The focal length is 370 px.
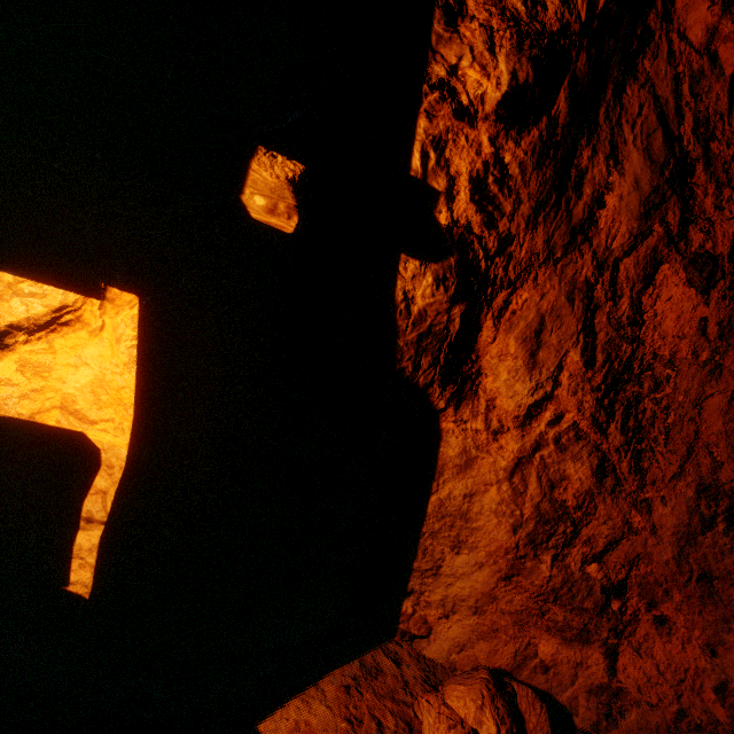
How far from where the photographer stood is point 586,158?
4.89 ft

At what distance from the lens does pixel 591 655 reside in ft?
5.91

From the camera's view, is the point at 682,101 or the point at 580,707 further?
the point at 580,707

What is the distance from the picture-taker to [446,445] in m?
1.76

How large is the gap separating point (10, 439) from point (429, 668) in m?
2.06

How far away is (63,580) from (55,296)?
42.0 inches

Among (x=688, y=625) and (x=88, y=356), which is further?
(x=688, y=625)

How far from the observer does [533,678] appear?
5.87ft

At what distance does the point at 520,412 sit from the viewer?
69.3 inches

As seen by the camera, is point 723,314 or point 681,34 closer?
point 681,34

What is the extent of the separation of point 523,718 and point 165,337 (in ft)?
6.96

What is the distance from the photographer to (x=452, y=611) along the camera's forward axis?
183 centimetres

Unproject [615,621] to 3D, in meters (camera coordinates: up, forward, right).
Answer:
(-1.26, 1.82, 1.23)

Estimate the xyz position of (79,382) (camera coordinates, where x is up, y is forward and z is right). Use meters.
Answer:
(-0.06, 1.34, -1.05)

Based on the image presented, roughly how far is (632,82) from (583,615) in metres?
2.39

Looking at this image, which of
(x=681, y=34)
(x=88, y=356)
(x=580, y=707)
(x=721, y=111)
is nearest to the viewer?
(x=88, y=356)

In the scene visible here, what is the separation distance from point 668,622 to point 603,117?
2360 millimetres

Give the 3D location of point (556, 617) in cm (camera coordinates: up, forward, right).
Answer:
(-123, 180, 93)

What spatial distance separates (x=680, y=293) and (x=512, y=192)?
107cm

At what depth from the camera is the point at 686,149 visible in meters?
1.62

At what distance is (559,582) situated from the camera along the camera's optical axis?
5.88 ft

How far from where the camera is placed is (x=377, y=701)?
4.96 feet

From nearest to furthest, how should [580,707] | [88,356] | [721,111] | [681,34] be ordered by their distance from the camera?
[88,356], [681,34], [721,111], [580,707]
